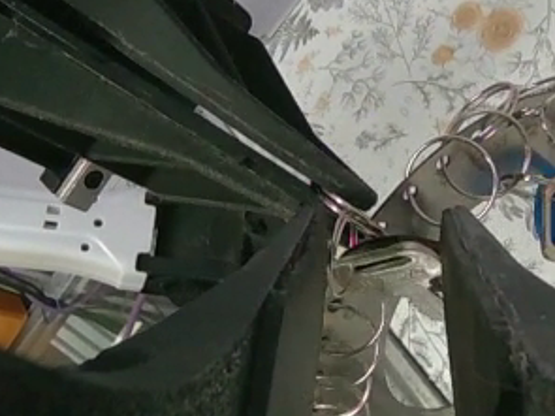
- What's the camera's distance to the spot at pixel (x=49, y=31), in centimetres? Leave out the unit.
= 16.4
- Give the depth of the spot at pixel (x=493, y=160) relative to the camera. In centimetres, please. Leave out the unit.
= 18.0
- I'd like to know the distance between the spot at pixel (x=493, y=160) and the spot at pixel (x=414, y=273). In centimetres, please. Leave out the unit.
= 3.6
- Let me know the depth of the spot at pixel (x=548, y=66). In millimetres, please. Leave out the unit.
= 528
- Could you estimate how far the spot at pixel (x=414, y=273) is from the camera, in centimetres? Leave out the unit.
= 17.3
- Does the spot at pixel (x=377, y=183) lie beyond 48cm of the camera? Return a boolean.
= true
